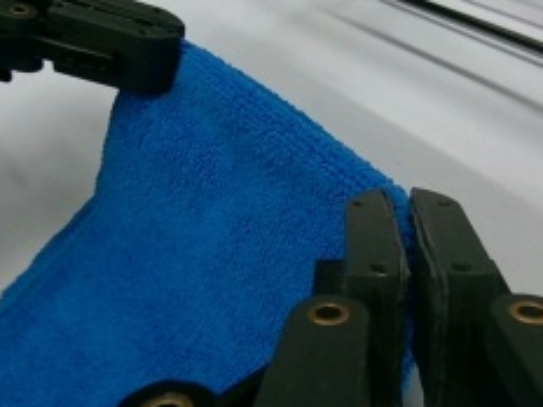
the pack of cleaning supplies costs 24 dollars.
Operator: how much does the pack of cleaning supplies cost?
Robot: 24 dollars
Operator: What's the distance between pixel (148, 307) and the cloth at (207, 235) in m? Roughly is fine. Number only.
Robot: 0.03
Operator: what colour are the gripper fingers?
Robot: the gripper fingers are black.
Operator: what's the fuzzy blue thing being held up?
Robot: it's a cloth, like a small towel.
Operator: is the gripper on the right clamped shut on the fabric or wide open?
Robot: it's clamped shut on the edge of the fabric.
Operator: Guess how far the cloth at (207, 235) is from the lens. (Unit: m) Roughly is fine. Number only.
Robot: 0.18
